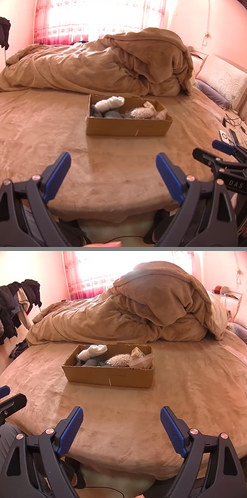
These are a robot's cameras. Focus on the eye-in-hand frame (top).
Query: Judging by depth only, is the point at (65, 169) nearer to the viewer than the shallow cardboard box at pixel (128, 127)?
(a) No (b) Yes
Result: (b) Yes
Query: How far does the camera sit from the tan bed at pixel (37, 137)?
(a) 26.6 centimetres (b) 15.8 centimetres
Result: (a) 26.6 centimetres
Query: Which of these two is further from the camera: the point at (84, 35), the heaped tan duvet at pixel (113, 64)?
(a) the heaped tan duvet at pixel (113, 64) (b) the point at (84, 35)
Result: (b) the point at (84, 35)
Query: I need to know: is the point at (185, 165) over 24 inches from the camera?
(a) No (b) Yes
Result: (a) No
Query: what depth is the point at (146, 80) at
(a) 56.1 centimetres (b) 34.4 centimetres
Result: (a) 56.1 centimetres
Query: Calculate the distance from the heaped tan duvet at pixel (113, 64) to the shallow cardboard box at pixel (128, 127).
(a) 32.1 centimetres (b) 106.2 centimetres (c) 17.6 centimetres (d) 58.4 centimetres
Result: (a) 32.1 centimetres
